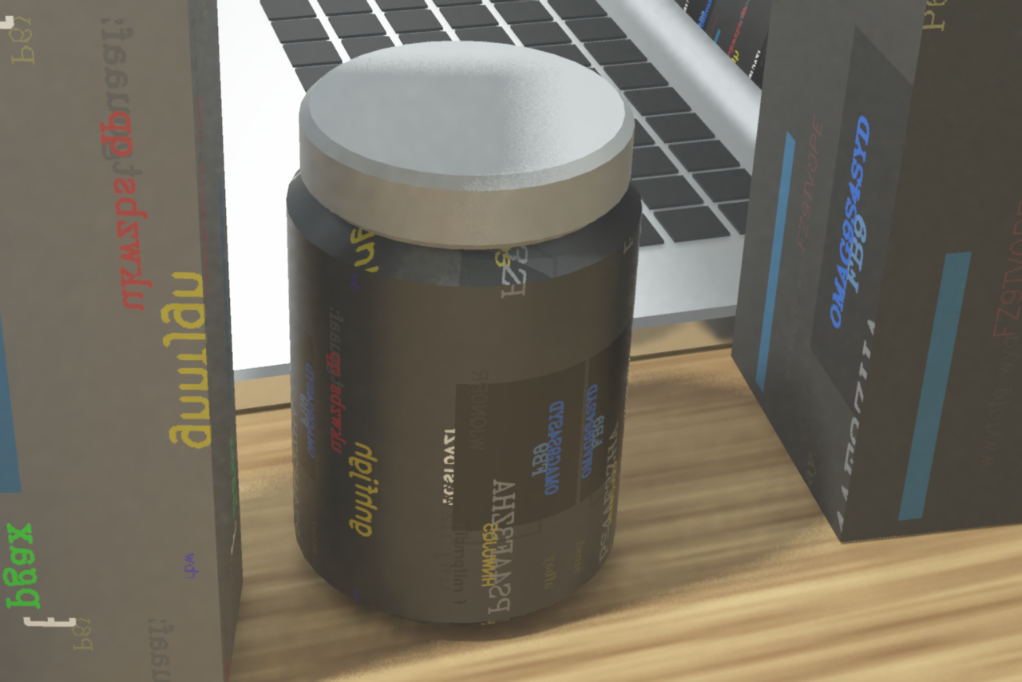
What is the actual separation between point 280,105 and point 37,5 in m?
0.284

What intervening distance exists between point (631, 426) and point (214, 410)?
143 millimetres

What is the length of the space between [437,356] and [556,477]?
39 millimetres

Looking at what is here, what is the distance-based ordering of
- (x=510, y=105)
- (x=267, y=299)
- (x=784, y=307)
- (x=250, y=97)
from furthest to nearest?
(x=250, y=97) → (x=267, y=299) → (x=784, y=307) → (x=510, y=105)

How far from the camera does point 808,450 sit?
44.3cm

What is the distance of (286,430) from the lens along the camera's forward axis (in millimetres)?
458

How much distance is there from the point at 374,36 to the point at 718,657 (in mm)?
297

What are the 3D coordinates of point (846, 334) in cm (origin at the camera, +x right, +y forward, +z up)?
(7.2, 41.4, 0.1)

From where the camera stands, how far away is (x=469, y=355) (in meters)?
0.358

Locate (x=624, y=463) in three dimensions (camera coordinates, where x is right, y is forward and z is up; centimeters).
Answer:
(2.6, 45.2, -2.9)

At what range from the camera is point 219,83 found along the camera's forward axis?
1.138 ft

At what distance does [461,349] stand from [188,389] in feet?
0.170

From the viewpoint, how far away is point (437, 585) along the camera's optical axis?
38.7 cm

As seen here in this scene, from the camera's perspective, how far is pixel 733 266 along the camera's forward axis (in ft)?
1.669

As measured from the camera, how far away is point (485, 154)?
0.351 meters

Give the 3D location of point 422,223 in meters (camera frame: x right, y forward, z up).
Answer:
(-0.016, 0.348, 0.021)

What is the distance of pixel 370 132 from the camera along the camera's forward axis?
1.172ft

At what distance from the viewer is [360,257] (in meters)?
0.355

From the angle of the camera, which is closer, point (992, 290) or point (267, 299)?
point (992, 290)

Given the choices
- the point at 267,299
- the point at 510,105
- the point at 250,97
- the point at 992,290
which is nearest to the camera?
the point at 510,105

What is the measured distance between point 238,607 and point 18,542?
0.060 metres

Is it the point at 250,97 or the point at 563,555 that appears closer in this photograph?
the point at 563,555

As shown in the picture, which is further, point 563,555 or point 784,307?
point 784,307
